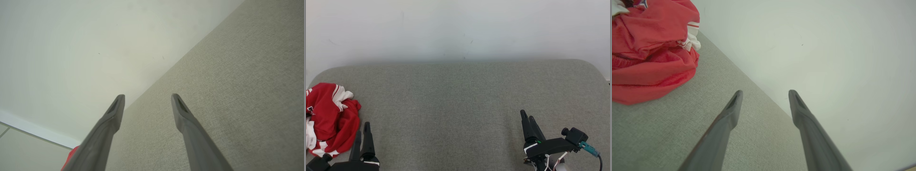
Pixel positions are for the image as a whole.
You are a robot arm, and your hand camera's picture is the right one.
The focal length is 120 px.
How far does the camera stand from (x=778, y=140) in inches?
13.34

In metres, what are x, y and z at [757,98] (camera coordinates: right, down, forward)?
(-0.025, 0.026, 0.403)

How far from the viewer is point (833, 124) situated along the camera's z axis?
2.484 ft

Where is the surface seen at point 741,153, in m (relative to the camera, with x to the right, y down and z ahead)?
(-0.045, 0.124, 0.227)

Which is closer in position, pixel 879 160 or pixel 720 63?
pixel 720 63

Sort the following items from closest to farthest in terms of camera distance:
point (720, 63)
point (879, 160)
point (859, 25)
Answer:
point (720, 63) < point (859, 25) < point (879, 160)

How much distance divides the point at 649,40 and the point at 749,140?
24.1 cm

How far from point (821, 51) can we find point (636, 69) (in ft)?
2.04

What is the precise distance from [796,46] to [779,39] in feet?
0.28

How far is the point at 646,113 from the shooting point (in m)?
0.15

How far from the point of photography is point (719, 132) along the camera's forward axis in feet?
0.23

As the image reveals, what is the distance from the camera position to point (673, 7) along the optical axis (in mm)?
160

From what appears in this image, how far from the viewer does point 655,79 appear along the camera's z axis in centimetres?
15.0

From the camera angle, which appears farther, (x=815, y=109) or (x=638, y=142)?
(x=815, y=109)

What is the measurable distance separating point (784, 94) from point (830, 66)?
0.928ft

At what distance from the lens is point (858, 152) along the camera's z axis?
86.5 centimetres

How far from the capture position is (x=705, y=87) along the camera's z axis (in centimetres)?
25.8
